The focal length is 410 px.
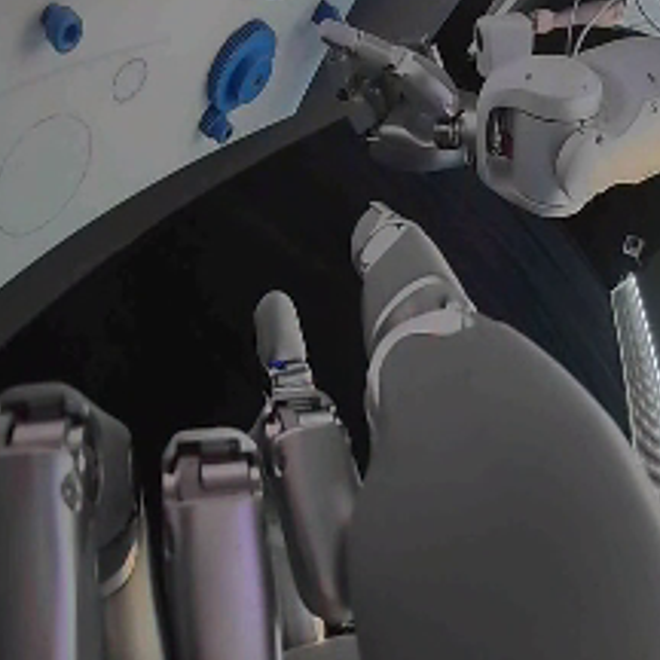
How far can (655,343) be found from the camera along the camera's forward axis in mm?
1756

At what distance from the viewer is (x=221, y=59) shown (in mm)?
264

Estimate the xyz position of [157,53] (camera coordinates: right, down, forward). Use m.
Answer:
(-0.102, -0.129, 0.214)

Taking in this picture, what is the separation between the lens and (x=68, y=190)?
222 mm

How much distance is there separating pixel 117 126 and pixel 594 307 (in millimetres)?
2603

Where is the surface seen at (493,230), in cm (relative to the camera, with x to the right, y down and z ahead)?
(72.4, -37.2, 174.4)

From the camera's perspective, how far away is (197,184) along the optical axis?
39.8 centimetres

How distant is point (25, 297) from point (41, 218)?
69 mm

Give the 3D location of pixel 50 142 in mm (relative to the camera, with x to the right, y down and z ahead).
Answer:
(-146, -80, 184)

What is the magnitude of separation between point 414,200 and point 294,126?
39.33 inches

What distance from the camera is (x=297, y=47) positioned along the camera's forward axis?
35.0 cm

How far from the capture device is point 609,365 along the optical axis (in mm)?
1942

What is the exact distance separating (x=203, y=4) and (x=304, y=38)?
152 mm

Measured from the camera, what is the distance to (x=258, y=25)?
0.878ft

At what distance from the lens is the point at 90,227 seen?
282mm

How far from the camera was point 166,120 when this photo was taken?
26.7 centimetres
